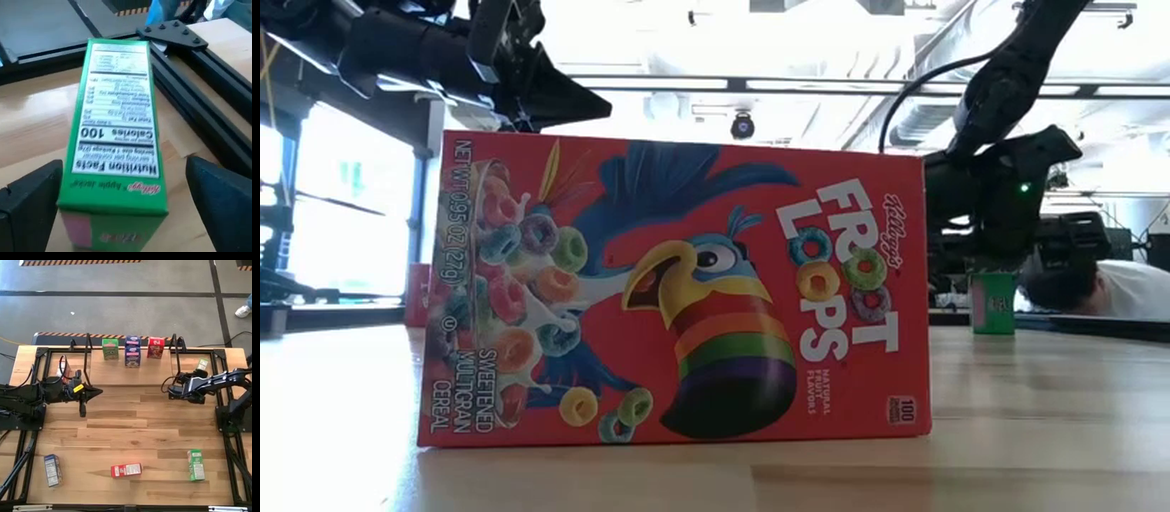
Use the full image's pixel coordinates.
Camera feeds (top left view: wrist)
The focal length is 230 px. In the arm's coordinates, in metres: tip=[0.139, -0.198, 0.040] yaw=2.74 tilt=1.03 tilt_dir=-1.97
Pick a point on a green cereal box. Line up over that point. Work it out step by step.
Green cereal box: pixel (116, 150)
Going straight down, the gripper lands at: (126, 165)
Error right in the picture ~ -0.005 m
Error up in the picture ~ 0.000 m
Picture right, in the arm's axes = (cos(yaw), sin(yaw)) = (cos(2.74), sin(2.74)) = (-0.920, 0.391)
Picture up, in the arm's axes = (-sin(yaw), cos(yaw)) = (-0.391, -0.920)
Move = error right * picture right + error up * picture up = -0.005 * (-0.920, 0.391) + 0.000 * (-0.391, -0.920) = (0.005, -0.002) m
Target = tip + move = (0.139, -0.198) + (0.005, -0.002) = (0.144, -0.200) m
Length of the move = sqrt(0.005**2 + (-0.002)**2) = 0.005 m
Lined up before the move (within 0.02 m)? 0.005 < 0.02, so yes
